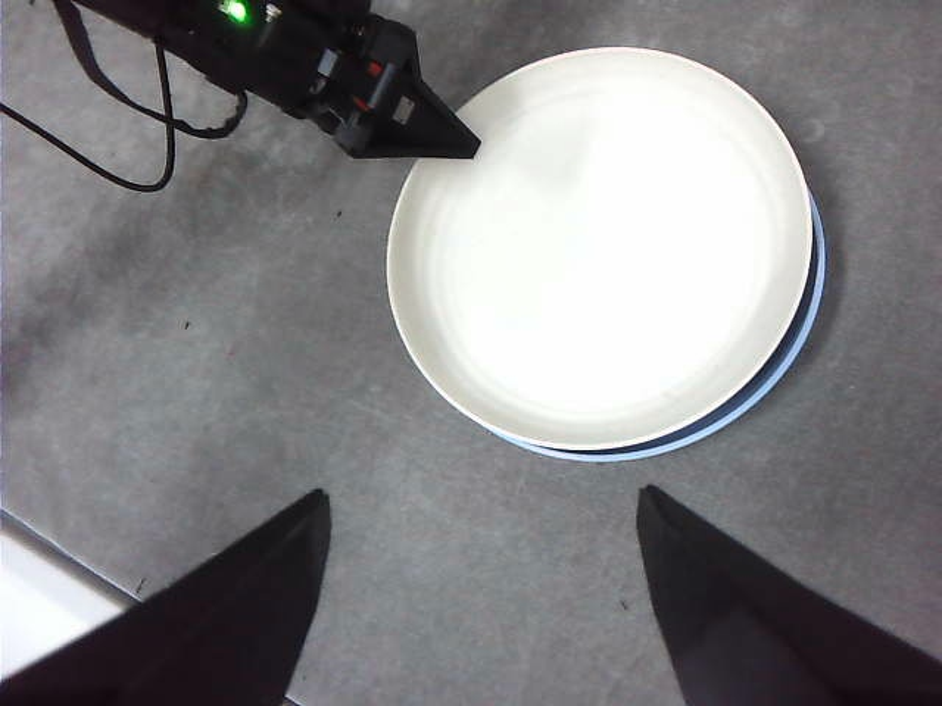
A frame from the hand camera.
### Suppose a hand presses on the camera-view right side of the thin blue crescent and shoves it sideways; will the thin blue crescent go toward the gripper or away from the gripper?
Toward the gripper.

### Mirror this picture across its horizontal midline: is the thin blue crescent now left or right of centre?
Right.

